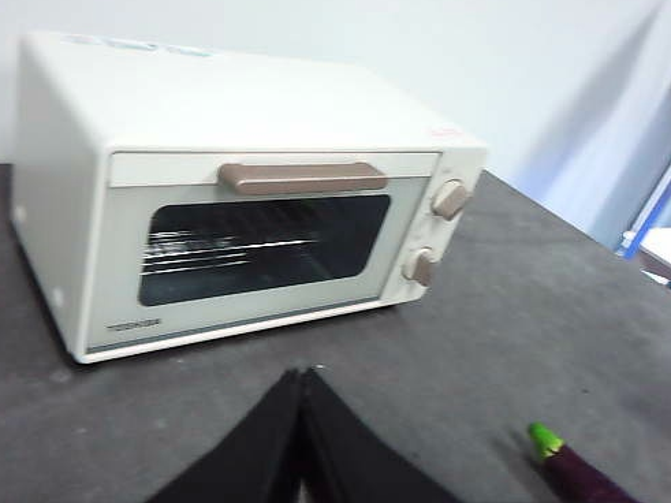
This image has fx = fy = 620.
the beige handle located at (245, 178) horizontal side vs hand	Left
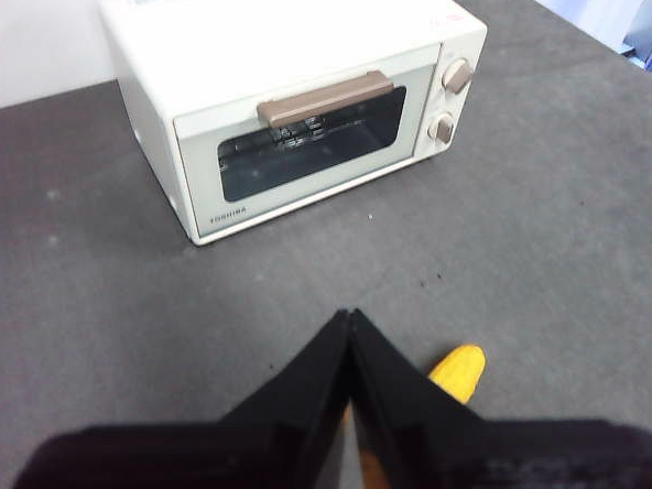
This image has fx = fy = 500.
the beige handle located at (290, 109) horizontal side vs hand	Left
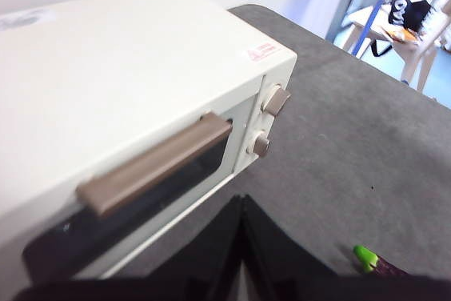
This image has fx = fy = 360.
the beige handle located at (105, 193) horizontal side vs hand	Left
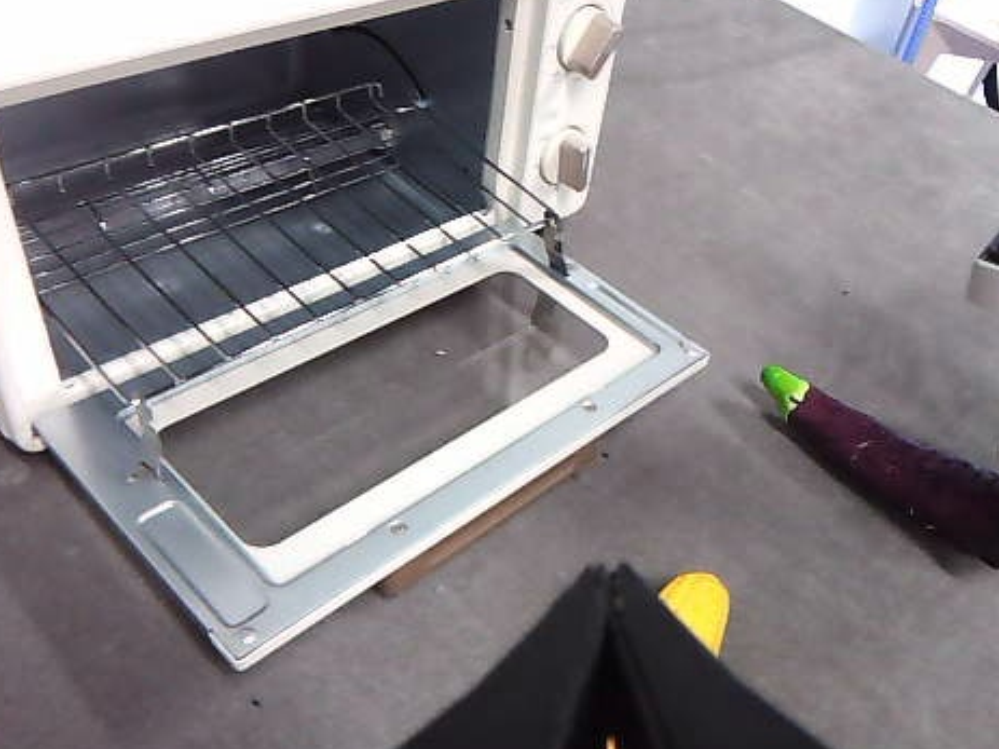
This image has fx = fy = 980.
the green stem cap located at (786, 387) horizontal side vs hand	Right
